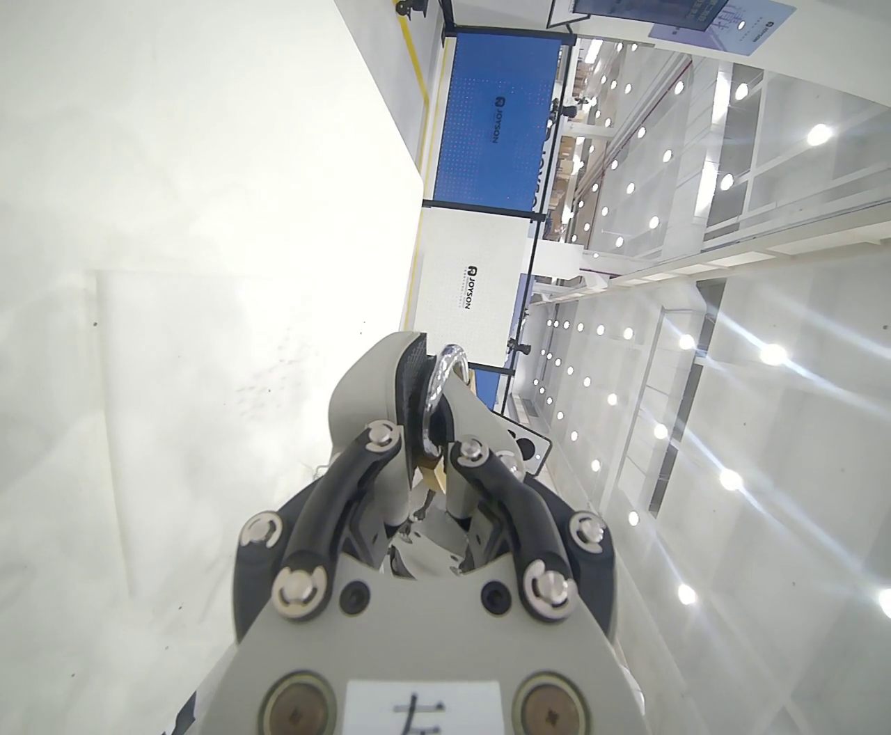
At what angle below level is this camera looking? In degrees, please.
5
